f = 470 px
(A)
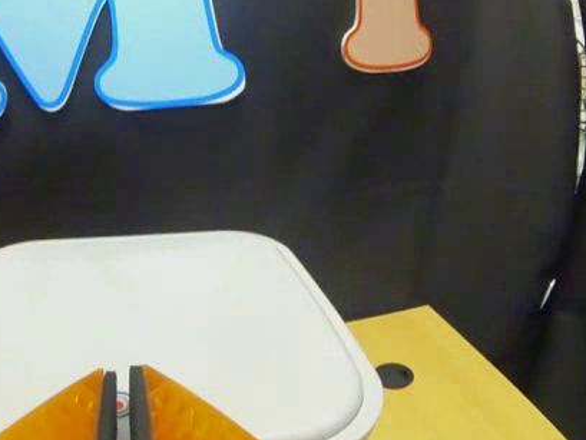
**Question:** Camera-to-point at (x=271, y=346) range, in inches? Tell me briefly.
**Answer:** 8.2 in from the camera.

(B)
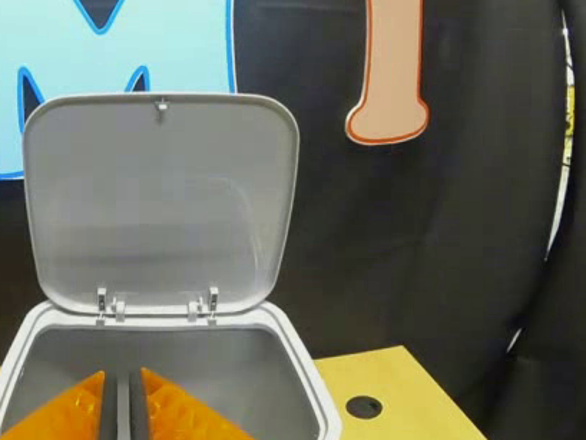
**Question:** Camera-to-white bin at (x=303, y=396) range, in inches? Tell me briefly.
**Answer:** Roughly 11.2 in from the viewpoint.

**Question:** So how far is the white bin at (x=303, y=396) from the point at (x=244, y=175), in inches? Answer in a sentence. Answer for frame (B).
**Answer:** I get 6.9 in.

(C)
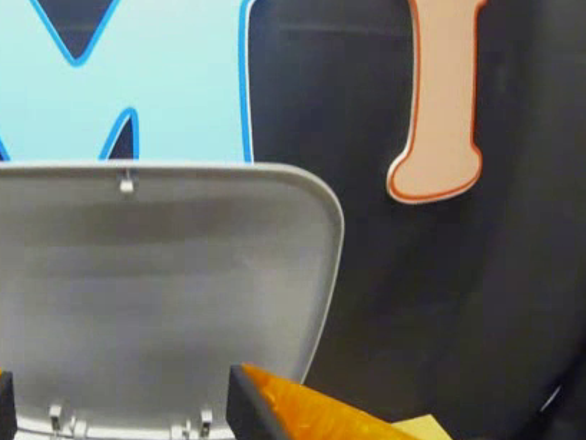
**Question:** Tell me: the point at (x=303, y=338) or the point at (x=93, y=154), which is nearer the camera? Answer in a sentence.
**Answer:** That would be the point at (x=303, y=338).

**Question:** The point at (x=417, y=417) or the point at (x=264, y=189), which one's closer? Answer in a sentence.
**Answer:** It's the point at (x=264, y=189).

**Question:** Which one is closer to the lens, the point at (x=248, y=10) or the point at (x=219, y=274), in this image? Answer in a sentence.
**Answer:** The point at (x=219, y=274) sits closer.

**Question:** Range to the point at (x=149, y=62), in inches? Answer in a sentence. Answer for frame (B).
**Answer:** I'd estimate 17.1 in.

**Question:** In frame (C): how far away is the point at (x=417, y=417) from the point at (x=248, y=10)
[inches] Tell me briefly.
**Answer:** Best guess: 26.9 in.

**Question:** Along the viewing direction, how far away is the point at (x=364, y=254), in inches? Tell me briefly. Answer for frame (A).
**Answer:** 24.6 in or so.

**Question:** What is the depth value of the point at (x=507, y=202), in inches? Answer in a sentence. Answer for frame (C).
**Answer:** I'd estimate 22.0 in.

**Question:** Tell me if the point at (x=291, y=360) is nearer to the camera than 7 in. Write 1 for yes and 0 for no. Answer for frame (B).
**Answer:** 0

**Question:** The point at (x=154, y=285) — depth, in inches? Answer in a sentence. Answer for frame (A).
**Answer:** I'd estimate 10.0 in.

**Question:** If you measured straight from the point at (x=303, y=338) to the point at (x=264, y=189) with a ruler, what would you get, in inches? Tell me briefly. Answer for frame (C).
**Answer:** Around 3.9 in, point to point.

